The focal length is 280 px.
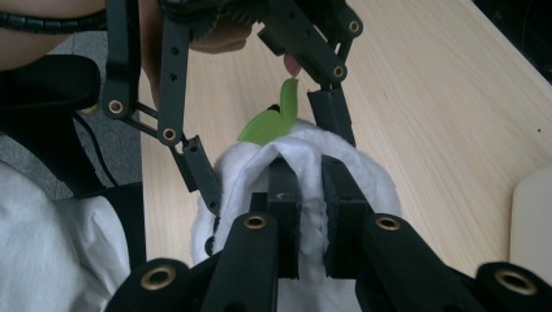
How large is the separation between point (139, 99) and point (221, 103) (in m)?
0.12

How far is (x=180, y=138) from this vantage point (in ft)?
0.40

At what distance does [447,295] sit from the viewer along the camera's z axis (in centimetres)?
4.7

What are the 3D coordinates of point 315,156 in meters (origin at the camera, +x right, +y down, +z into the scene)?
(0.013, 0.000, 0.094)

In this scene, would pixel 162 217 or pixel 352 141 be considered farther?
pixel 162 217

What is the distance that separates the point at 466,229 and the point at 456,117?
16.1 centimetres

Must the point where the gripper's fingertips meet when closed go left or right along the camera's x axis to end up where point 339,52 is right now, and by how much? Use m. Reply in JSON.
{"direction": "right", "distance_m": 0.024}

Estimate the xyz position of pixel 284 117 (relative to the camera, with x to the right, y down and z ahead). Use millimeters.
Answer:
(4, -19, 141)

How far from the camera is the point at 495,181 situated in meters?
0.35

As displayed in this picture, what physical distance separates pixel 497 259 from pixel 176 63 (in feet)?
1.22

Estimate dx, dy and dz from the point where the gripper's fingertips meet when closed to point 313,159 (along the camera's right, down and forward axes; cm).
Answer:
(0.3, -0.5, -1.9)

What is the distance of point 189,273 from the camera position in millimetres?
56

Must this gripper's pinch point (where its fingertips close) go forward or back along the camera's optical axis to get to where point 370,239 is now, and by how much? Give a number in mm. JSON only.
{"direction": "back", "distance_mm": 49}

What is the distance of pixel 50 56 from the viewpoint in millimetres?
366

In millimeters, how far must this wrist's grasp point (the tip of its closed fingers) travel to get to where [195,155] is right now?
46

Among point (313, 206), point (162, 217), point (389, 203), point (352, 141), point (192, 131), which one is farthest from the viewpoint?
point (192, 131)

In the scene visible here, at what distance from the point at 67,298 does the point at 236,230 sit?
1.135ft

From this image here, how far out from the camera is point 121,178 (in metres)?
1.05

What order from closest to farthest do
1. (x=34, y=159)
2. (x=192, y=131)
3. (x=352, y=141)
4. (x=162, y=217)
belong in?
(x=352, y=141)
(x=162, y=217)
(x=192, y=131)
(x=34, y=159)

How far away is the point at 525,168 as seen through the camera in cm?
35.9

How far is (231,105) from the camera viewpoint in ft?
1.29

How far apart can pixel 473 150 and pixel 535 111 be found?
132 mm

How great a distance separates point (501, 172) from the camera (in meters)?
0.35

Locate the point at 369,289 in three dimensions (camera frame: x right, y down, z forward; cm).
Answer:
(2.2, 3.1, 6.6)

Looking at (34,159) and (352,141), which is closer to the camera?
(352,141)

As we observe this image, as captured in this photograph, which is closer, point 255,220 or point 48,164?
point 255,220

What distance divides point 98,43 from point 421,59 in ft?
4.91
